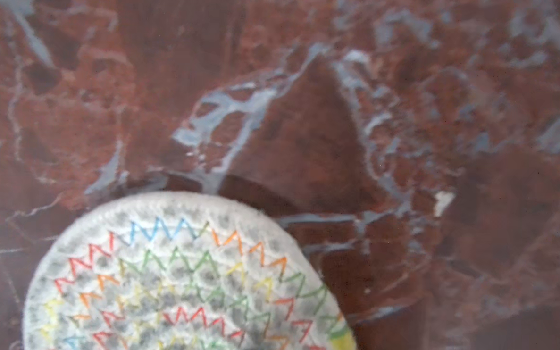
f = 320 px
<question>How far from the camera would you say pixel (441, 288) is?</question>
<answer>~84 millimeters.</answer>
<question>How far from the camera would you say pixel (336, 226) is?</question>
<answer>~86 millimeters.</answer>
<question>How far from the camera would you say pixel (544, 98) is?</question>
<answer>~72 millimeters.</answer>
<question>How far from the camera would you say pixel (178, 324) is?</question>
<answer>~92 millimeters.</answer>
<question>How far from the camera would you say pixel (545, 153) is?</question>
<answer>~74 millimeters.</answer>
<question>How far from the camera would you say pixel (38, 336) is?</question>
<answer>~100 millimeters.</answer>
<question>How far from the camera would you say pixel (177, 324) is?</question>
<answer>~92 millimeters.</answer>
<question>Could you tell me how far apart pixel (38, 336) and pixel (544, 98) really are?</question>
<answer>~152 millimeters.</answer>
